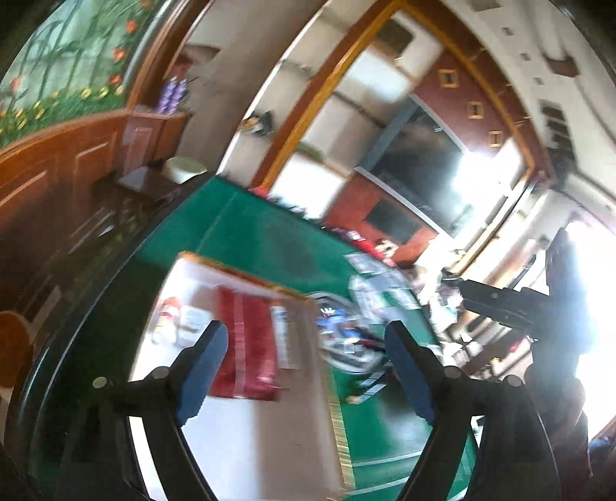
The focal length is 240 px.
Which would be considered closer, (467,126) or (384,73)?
(384,73)

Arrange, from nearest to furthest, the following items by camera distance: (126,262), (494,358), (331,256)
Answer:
(126,262)
(331,256)
(494,358)

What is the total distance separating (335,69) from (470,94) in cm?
118.6

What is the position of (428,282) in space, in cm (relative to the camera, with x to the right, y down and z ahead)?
(106.1, 20.2, 186.4)

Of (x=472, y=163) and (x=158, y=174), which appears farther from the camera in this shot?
(x=472, y=163)

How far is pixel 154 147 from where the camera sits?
3.510ft

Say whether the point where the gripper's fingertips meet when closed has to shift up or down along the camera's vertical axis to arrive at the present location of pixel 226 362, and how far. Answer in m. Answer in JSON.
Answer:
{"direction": "down", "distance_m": 0.085}

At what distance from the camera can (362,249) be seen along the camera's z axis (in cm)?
83.8

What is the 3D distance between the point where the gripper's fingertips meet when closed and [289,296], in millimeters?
262

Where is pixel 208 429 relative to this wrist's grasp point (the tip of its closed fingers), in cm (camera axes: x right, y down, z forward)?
(-10.2, 14.2, 5.4)

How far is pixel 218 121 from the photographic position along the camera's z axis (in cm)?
136.8

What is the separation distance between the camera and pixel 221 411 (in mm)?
209

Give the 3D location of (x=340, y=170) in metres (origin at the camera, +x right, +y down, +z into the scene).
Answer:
(0.253, -0.655, 1.658)

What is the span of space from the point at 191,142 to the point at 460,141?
6.977 feet

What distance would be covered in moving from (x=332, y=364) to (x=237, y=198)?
19.06 inches

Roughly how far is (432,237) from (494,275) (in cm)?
131.6

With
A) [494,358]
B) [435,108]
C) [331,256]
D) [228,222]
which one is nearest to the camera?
[228,222]

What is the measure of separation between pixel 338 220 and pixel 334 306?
1467 millimetres

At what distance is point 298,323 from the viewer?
0.368 metres

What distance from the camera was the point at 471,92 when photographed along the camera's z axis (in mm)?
1229

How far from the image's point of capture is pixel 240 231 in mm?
508

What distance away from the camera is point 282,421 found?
0.776 ft

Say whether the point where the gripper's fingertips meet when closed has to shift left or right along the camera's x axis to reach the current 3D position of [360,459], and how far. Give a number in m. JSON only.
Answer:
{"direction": "right", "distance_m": 0.075}

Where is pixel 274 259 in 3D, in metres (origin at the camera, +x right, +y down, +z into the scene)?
(-0.068, -0.001, 0.503)

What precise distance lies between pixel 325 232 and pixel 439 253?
1.946 meters

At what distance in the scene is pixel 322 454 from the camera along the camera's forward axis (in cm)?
22.1
